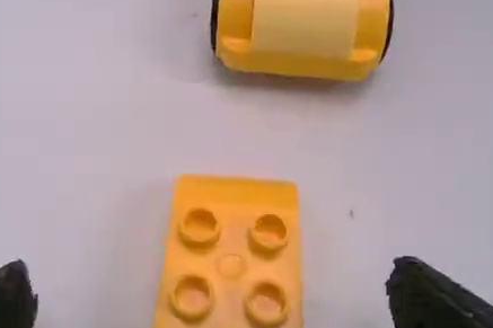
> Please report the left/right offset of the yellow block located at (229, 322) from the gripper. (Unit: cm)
0.3 centimetres right or so.
